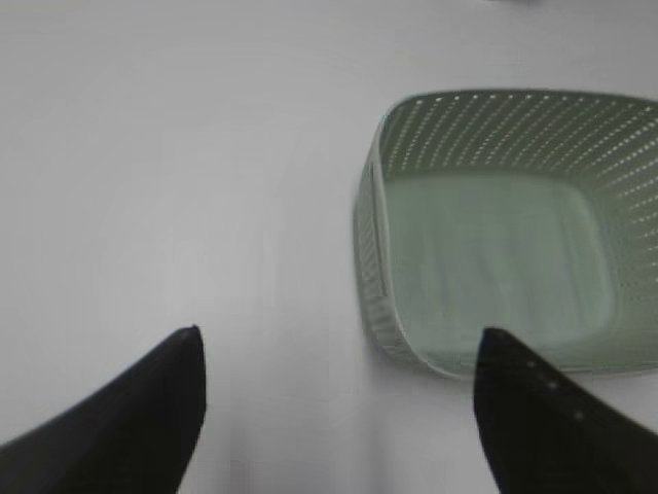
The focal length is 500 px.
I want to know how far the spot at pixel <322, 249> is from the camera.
33.3 cm
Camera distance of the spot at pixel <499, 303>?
33.9 cm
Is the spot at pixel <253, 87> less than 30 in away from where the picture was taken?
yep
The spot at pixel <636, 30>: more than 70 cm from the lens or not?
nope
